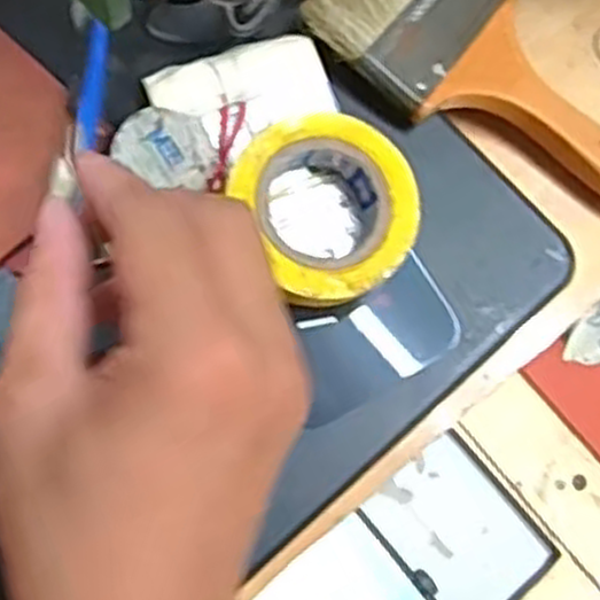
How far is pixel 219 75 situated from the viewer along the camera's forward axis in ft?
1.051

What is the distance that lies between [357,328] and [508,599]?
1.484 ft

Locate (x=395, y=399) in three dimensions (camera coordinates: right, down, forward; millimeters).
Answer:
(32, 34, 316)

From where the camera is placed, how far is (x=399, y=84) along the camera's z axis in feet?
1.072

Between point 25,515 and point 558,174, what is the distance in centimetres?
24.4

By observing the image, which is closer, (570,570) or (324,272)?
(324,272)

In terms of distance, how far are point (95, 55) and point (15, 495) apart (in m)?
0.160

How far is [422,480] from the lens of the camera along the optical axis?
718mm

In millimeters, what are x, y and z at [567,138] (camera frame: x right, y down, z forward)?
(101, -62, 350)

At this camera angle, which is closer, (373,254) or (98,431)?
(98,431)

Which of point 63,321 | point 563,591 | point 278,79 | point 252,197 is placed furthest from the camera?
point 563,591

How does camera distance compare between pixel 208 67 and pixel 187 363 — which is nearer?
pixel 187 363

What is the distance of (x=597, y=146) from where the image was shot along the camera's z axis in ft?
1.157

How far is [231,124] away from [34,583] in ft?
0.572

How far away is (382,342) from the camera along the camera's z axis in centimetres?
32.0

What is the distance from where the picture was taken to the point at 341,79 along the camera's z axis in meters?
0.337

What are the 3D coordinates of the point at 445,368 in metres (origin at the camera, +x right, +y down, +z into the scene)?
(0.050, 0.024, 0.321)

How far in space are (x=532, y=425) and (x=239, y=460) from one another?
1.833 ft

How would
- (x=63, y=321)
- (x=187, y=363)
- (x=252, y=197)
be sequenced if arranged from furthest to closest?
(x=252, y=197) → (x=63, y=321) → (x=187, y=363)

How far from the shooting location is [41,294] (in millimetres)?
242

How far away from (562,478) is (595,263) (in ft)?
1.355

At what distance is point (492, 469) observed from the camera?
28.66 inches

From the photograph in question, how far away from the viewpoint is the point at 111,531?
212 mm
